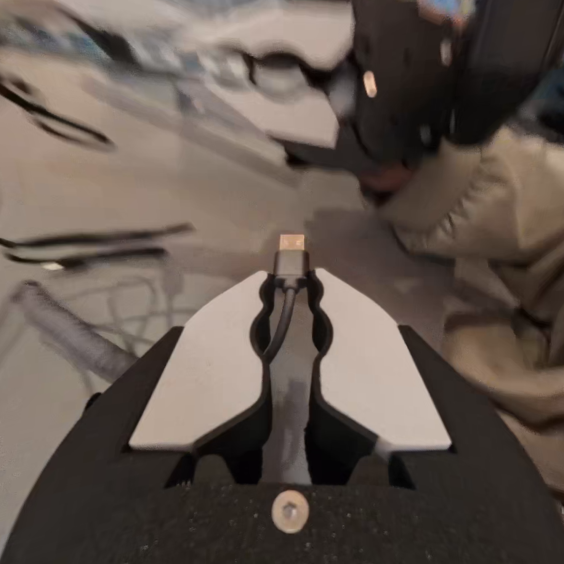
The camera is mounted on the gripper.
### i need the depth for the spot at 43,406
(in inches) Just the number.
6.8

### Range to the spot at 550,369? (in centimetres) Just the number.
26.4

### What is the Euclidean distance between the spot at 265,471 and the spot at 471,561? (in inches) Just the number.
6.0

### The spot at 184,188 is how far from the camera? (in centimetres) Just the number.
30.7

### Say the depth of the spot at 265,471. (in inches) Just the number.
6.7

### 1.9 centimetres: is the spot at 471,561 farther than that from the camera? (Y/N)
Y

